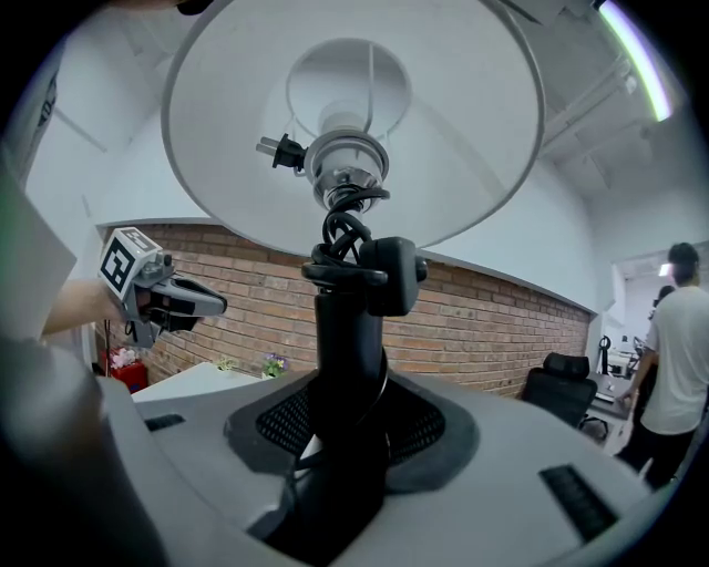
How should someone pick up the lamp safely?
Grip it firmly by the black post and keep it upright, without pulling on the shade or the coiled cord.
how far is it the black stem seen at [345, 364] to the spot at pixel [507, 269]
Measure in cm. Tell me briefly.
approx 100.9 cm
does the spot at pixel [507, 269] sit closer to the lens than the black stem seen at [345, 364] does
no
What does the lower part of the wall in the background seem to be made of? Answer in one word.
Brick
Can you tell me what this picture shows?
A fisheye view looks up at a lamp with a wide white shade and a black post, with a hand-held gripper bearing a square black-and-white marker on the left and a person in a white T-shirt standing in an office-like room on the right.
